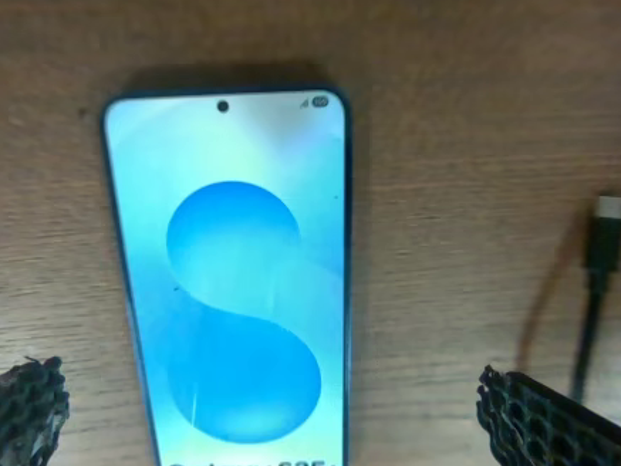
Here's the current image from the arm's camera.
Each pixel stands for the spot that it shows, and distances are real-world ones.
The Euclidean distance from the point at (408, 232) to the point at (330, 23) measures 7.2 cm.
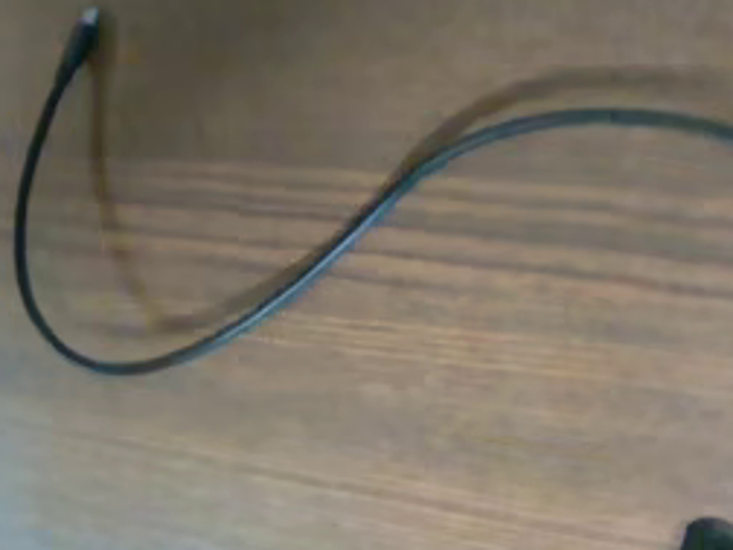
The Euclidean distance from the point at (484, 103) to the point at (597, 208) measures 4.8 cm.
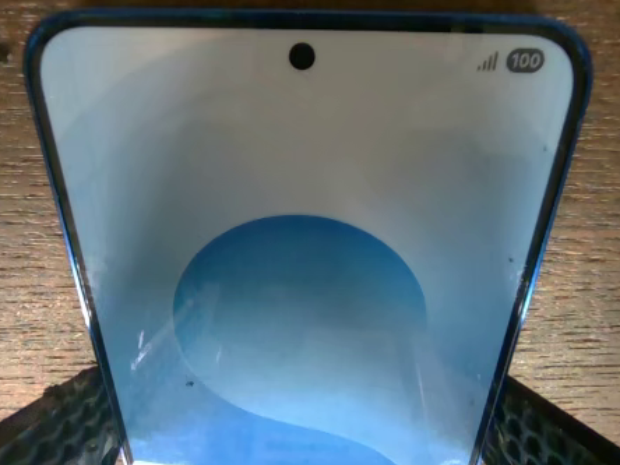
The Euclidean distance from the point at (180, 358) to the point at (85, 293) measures 2.0 cm.
